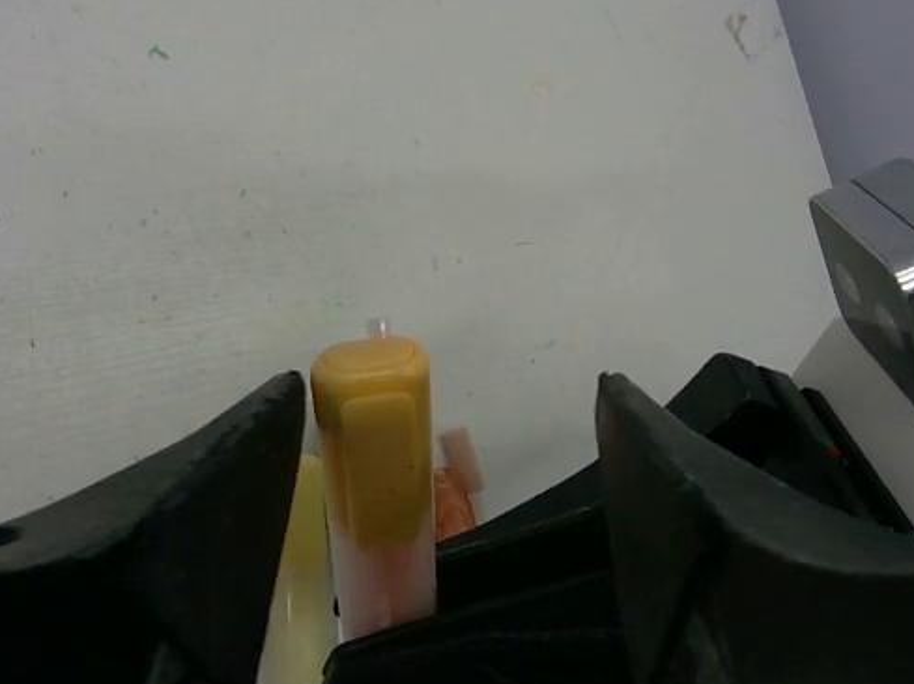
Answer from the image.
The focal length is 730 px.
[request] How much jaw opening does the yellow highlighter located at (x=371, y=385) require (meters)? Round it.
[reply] 0.02 meters.
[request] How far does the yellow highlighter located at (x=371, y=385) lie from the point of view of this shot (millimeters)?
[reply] 138 millimeters.
